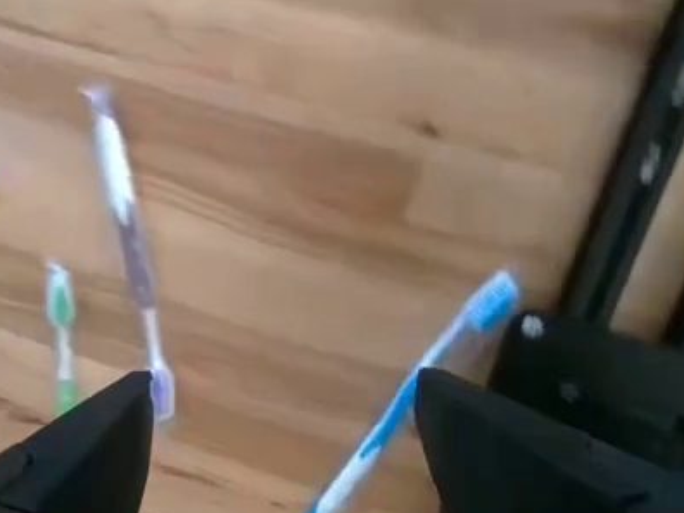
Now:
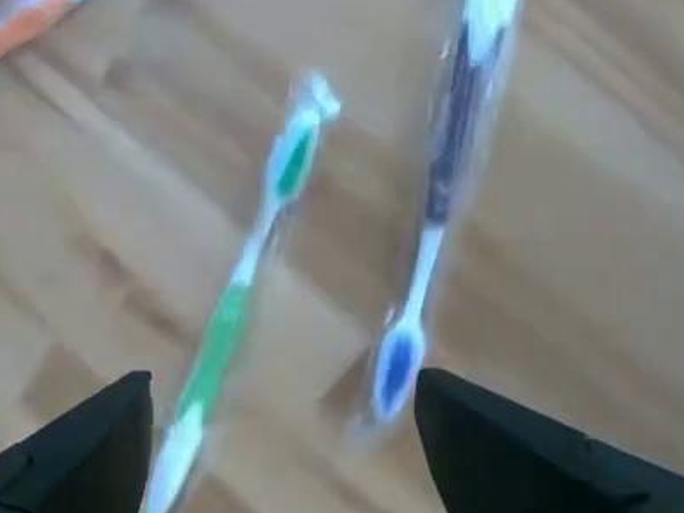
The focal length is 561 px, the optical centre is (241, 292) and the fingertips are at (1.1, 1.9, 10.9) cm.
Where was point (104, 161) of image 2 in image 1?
out of view
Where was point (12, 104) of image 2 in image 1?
out of view
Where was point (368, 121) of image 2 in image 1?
[94, 267]
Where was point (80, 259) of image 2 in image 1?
out of view
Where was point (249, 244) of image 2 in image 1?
[59, 355]
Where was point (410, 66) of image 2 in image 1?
[102, 234]
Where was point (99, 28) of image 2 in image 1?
out of view
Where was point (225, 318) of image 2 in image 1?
[64, 402]
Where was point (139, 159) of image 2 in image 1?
out of view
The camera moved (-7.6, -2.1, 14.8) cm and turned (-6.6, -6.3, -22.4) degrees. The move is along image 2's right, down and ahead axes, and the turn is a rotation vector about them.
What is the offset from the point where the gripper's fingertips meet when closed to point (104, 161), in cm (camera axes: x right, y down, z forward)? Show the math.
Match in image 1: out of view, so can't triangulate
Depth: about 22.2 cm
Right of the camera = (x - centre x) * depth / focal length = (104 - 241) * 22.2 / 561 = -5.4 cm
Down from the camera = (y - centre y) * depth / focal length = (161 - 292) * 22.2 / 561 = -5.2 cm
From the fingertips = (right, down, depth) - fingertips = (-5.4, -5.2, 22.2) - (1.1, 1.9, 10.9) = (-6.5, -7.1, 11.3) cm
If I closed now, would that point be between the fingertips? no
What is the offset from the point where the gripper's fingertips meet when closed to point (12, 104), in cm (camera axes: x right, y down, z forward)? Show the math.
Match in image 1: out of view, so can't triangulate
Depth: about 23.2 cm
Right of the camera: about -9.6 cm
Down from the camera: about -7.9 cm
From the fingertips = (right, down, depth) - fingertips = (-9.6, -7.9, 23.2) - (1.1, 1.9, 10.9) = (-10.7, -9.8, 12.3) cm
If I closed now, would that point be between the fingertips? no
